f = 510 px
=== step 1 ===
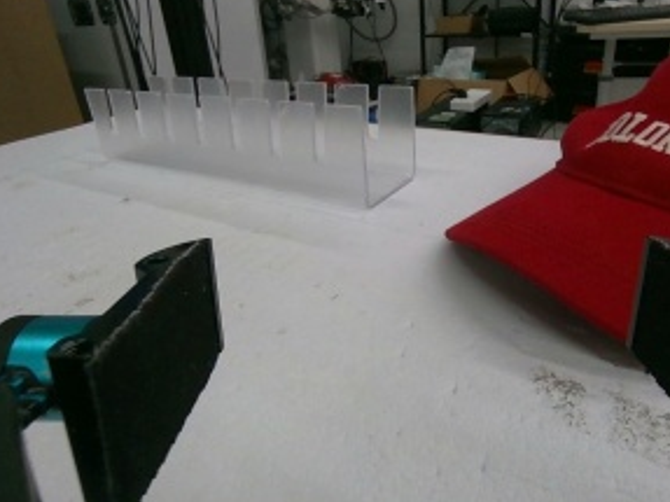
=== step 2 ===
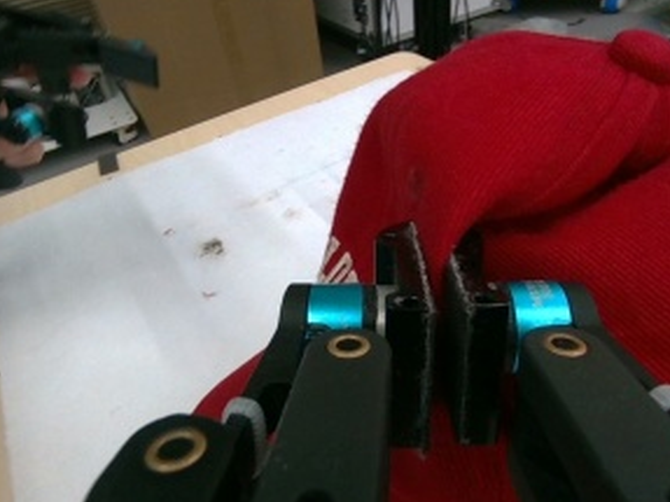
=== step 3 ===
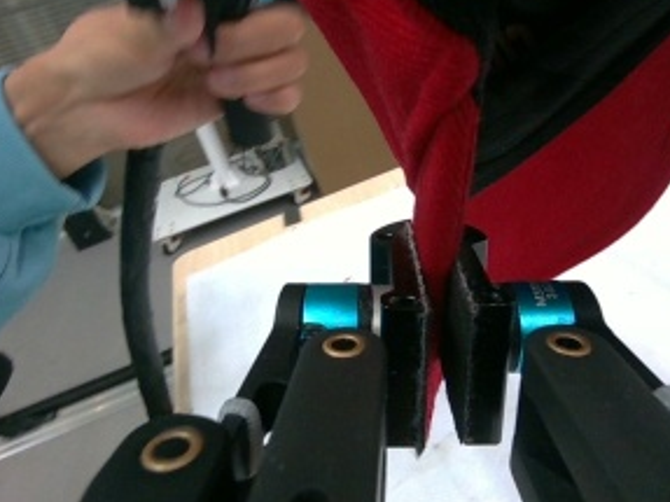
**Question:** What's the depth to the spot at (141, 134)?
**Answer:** 10.2in

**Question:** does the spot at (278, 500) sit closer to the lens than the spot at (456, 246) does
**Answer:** yes

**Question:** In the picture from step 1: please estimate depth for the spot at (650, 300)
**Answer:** 3.6in

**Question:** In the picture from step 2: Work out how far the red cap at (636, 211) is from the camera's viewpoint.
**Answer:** 3.5in

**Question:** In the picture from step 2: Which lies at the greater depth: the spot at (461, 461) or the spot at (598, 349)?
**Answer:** the spot at (461, 461)

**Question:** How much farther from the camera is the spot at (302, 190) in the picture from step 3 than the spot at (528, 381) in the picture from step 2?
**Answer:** 78.0in

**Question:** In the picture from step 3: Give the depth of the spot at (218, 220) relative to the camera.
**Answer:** 82.5in

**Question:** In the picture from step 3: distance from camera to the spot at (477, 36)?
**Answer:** 2.9in

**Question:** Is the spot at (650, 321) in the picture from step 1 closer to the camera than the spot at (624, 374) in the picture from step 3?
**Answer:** no

